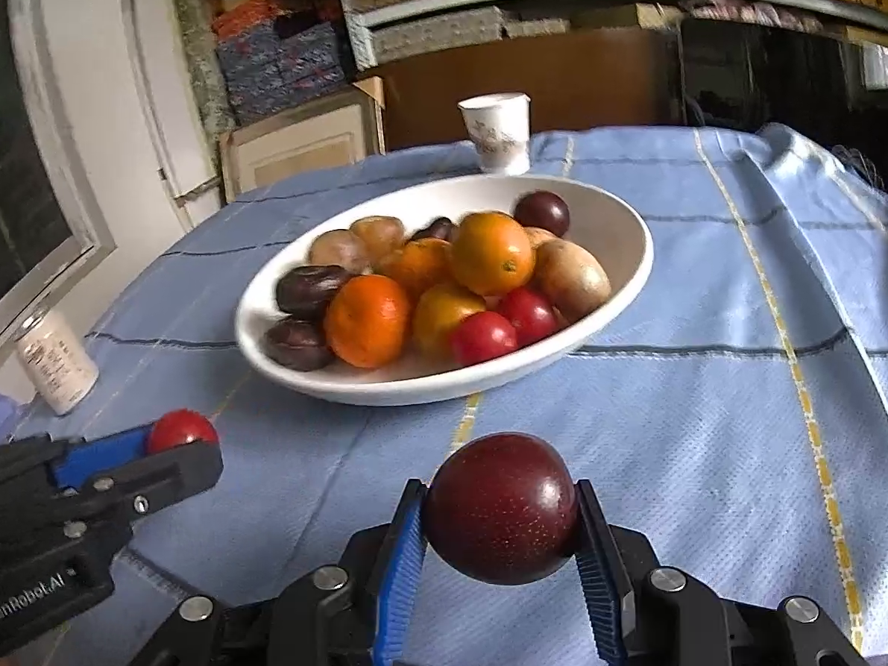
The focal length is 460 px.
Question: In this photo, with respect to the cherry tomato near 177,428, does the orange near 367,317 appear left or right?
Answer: right

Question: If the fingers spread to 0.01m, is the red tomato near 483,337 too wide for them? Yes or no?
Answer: yes

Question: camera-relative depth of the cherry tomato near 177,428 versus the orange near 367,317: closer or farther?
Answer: closer

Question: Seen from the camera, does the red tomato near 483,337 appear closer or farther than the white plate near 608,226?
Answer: closer

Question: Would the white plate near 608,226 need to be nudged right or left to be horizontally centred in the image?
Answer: left

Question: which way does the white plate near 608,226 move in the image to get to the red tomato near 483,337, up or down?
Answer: down

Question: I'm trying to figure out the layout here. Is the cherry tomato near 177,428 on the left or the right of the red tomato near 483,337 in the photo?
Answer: left

